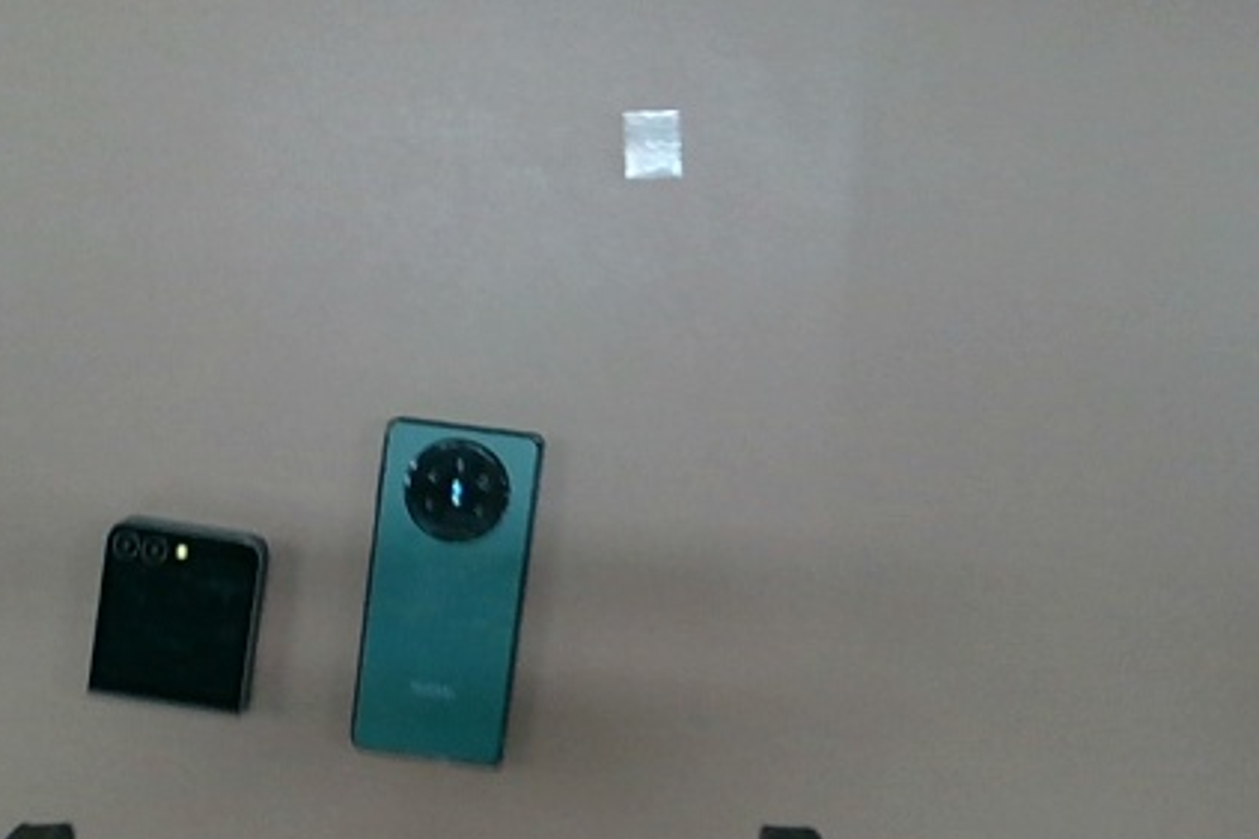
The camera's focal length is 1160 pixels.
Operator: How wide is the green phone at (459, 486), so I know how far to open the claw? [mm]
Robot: 71 millimeters
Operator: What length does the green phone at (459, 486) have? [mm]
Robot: 153 millimeters
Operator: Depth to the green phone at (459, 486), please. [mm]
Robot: 521 millimeters
